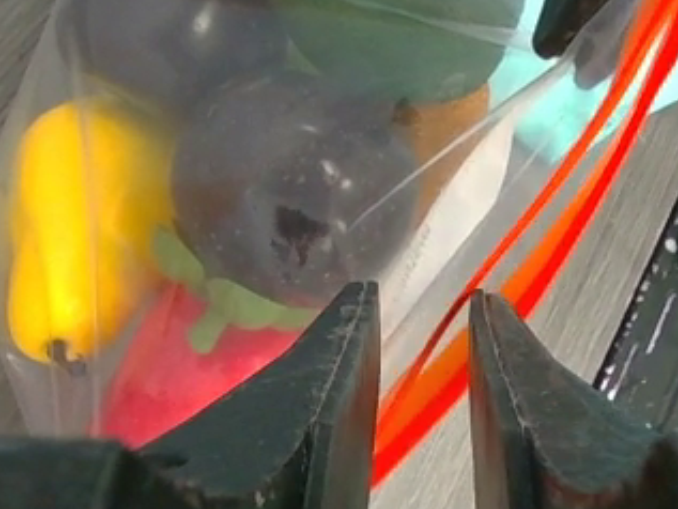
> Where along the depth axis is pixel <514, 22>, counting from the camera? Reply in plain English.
I'd estimate 19.6 cm.
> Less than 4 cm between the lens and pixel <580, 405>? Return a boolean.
False
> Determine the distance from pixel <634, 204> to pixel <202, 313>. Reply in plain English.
I'd say 29.8 cm.
